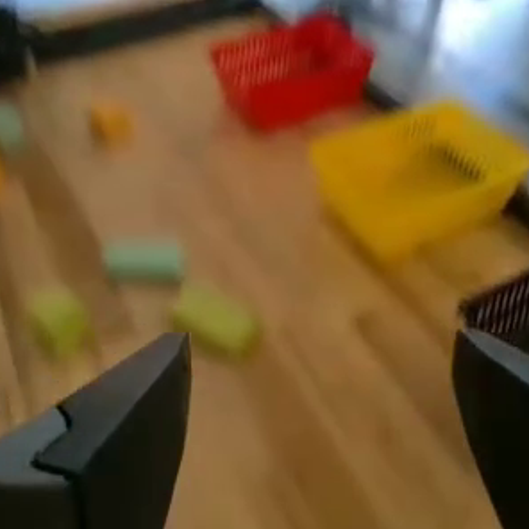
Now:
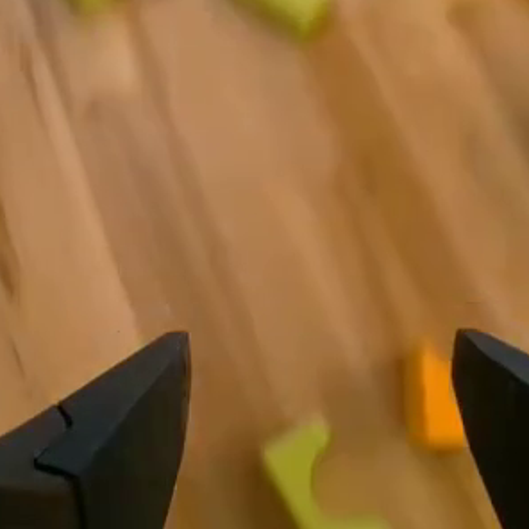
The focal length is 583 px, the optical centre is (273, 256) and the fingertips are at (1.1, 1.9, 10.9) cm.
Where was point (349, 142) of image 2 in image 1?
[278, 440]
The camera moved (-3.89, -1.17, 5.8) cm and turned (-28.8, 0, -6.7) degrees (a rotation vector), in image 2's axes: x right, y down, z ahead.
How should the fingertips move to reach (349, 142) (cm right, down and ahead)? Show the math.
In image 1: (278, 440)
Lens distortion: small
With the camera's turn undone = (278, 440) rotated by (28.8, 0, 6.7) degrees = (274, 140)
Parallax in x = 274 - 349 = -75 px
Pixels from centre = 274 - 273 = 1 px
Depth = (focal length × move right - pixels from centre × move ahead) / parallax = (583 × (-3.89) - 1 × 5.8) / (-75) = (-2267.87 - 5.8) / (-75) = -2273.67 / (-75) = 30.3 cm
Right of the camera = (x - centre x) × depth / focal length = (349 - 273) × 30.3 / 583 = 3.9 cm
Down from the camera = (y - centre y) × depth / focal length = (142 - 256) × 30.3 / 583 = -5.9 cm
From the fingertips = (right, down, depth) - fingertips = (3.9, -5.9, 30.3) - (1.1, 1.9, 10.9) = (2.8, -7.8, 19.4) cm
Between the fingers? no
